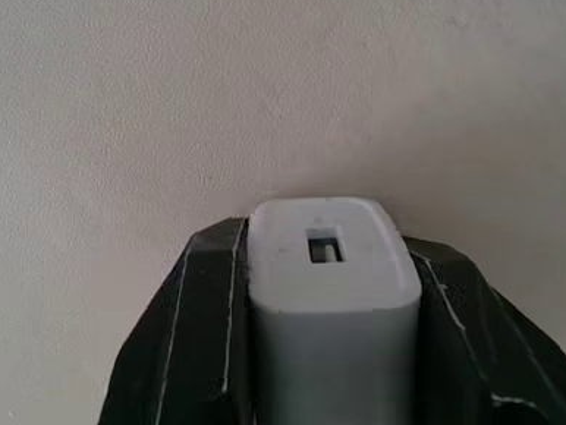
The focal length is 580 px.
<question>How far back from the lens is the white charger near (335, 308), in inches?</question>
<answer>about 2.8 in</answer>
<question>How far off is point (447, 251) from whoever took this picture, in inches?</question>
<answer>about 3.3 in</answer>
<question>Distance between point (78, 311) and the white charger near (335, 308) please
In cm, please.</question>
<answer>about 7.0 cm</answer>
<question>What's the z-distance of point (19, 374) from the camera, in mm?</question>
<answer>about 134 mm</answer>
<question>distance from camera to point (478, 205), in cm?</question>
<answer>about 9.7 cm</answer>
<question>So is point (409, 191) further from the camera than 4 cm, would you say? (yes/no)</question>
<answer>yes</answer>
